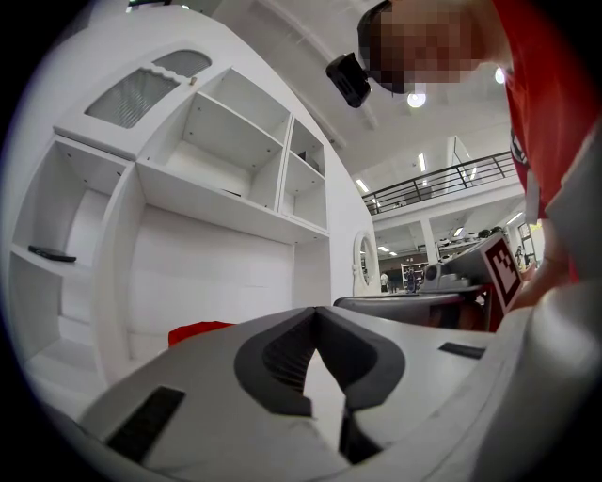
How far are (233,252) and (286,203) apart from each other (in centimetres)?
39.7

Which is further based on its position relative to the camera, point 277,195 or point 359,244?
point 359,244

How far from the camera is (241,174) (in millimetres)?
608

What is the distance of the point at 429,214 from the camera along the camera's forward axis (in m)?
2.352

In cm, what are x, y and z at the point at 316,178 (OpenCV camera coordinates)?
(5.8, -31.7, 69.5)

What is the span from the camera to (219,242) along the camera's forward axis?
505 millimetres

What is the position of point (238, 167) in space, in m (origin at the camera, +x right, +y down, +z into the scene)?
(-0.318, -0.348, 0.598)

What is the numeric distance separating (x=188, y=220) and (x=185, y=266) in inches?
6.47

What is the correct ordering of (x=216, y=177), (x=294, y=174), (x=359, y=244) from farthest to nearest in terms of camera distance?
(x=359, y=244) → (x=294, y=174) → (x=216, y=177)

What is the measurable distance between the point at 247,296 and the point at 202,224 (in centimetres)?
34.0

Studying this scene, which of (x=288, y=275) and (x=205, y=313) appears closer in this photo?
(x=205, y=313)

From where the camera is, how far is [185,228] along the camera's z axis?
1.361ft

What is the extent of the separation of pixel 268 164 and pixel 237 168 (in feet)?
0.566

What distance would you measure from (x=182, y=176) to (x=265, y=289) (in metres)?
0.538

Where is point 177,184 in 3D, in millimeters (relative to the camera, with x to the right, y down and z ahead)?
(-303, -130, 256)

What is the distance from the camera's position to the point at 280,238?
67.0cm

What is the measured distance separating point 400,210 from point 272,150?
3.051m

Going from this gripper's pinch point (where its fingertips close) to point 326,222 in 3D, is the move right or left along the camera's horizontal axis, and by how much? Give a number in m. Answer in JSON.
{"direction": "right", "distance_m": 0.091}

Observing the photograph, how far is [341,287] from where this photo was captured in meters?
1.073

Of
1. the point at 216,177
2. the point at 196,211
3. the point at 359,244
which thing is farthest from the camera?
the point at 359,244

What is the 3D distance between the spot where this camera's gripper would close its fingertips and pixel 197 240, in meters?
0.521

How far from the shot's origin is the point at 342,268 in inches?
44.22

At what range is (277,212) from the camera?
444mm

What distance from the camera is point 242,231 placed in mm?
576

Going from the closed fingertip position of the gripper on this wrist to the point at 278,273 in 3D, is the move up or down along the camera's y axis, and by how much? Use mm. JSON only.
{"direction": "down", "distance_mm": 115}

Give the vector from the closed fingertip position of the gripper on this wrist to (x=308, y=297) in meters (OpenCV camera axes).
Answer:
(0.005, 0.214, 0.525)

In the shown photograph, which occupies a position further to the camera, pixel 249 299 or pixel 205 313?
pixel 249 299
